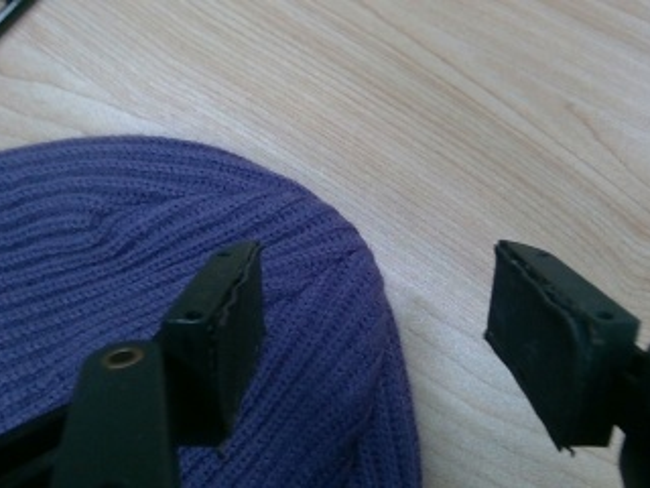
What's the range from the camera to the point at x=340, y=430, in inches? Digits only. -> 4.3
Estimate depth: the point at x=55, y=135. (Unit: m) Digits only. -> 0.164
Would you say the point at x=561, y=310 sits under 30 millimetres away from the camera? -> Nope
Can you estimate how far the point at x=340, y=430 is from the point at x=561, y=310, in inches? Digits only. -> 2.5
